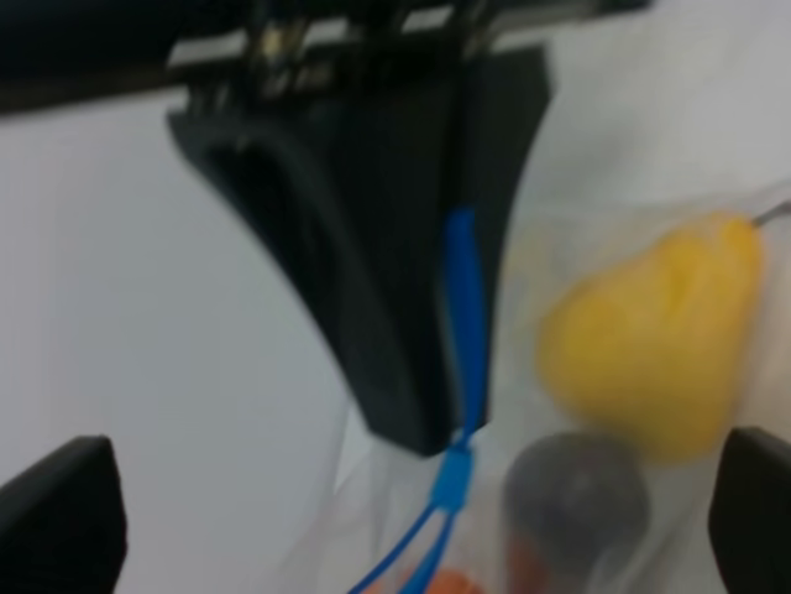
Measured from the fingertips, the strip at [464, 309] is 0.035 m away.
